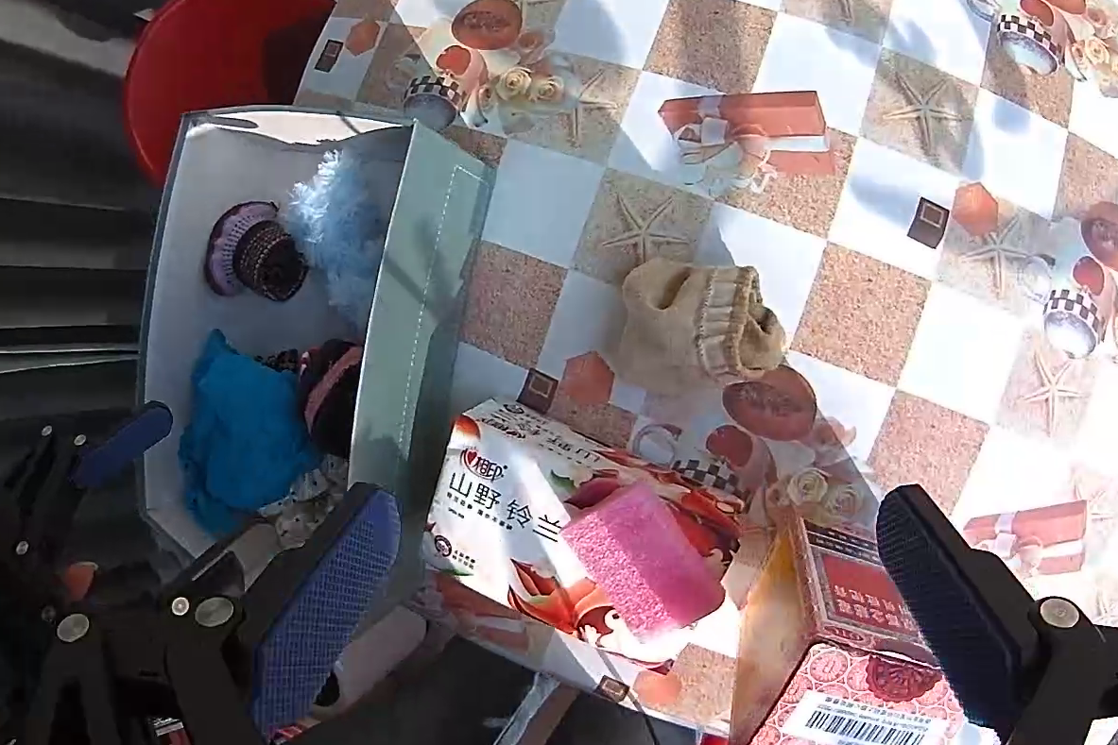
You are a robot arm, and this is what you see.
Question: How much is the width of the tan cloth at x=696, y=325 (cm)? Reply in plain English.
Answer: A gripper closing on the tan cloth at x=696, y=325 needs an opening of about 7.7 cm.

